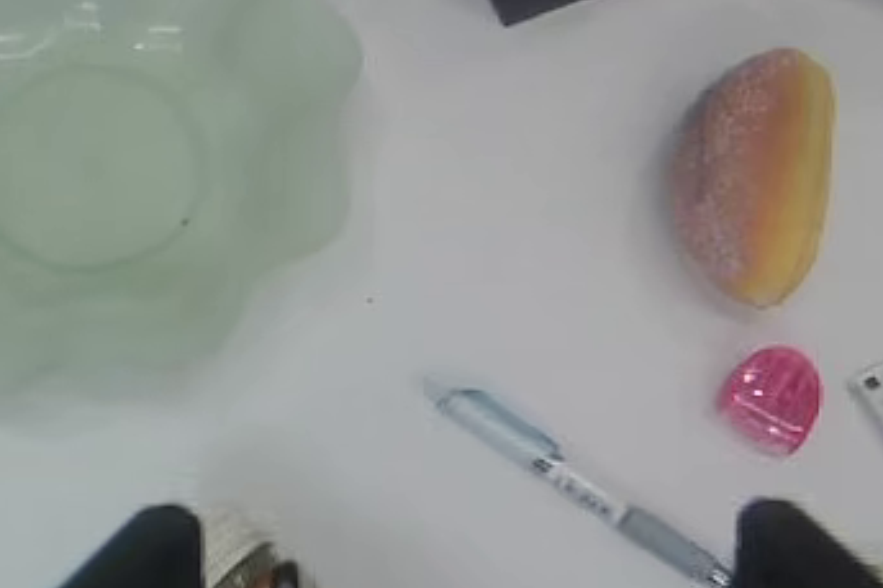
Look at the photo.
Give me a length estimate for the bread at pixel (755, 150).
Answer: approximately 0.104 m
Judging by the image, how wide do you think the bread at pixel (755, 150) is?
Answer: approximately 0.061 m
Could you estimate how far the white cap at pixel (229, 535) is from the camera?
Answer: approximately 0.450 m
